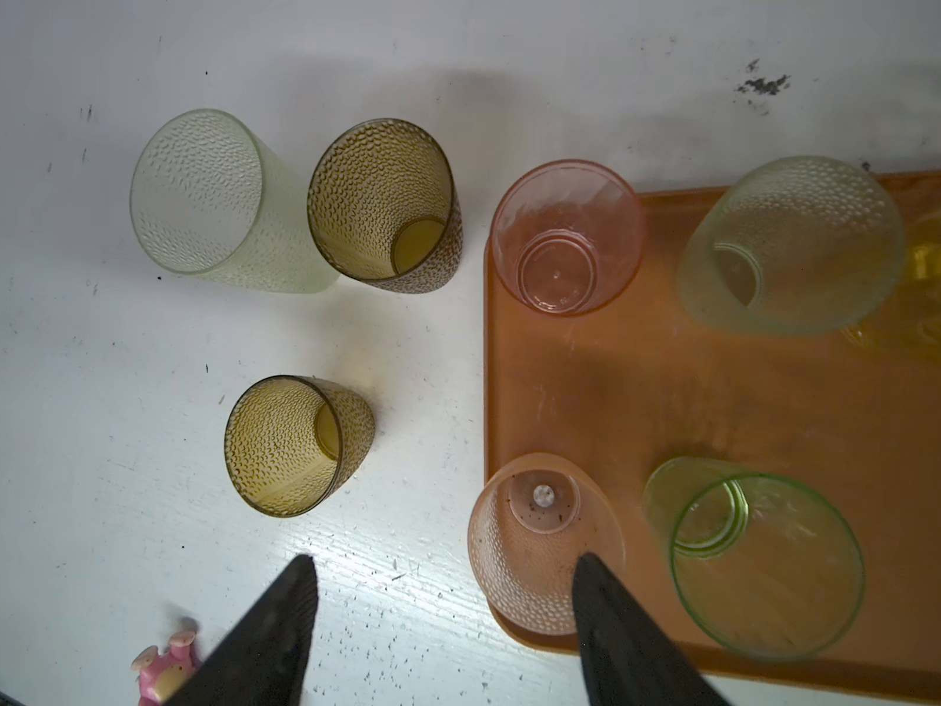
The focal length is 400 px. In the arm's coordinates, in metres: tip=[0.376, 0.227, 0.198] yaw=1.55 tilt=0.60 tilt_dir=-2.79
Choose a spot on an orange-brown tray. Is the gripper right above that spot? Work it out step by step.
Orange-brown tray: at (622, 388)
Going straight down, the gripper lands at: (495, 470)
Gap right in the picture ≈ 0.075 m
Gap up in the picture ≈ 0.039 m
Picture right, in the arm's axes = (cos(yaw), sin(yaw)) = (cos(1.55), sin(1.55)) = (0.021, 1.000)
Picture up, in the arm's axes = (-sin(yaw), cos(yaw)) = (-1.000, 0.021)
Move = gap right · picture right + gap up · picture up = 0.075 · (0.021, 1.000) + 0.039 · (-1.000, 0.021) = (-0.037, 0.076) m
Target = tip + move = (0.376, 0.227) + (-0.037, 0.076) = (0.339, 0.303) m
Length of the move = √((-0.037)² + 0.076²) = 0.085 m
Lined up (within 0.02 m)? 0.085 ≥ 0.02, so no
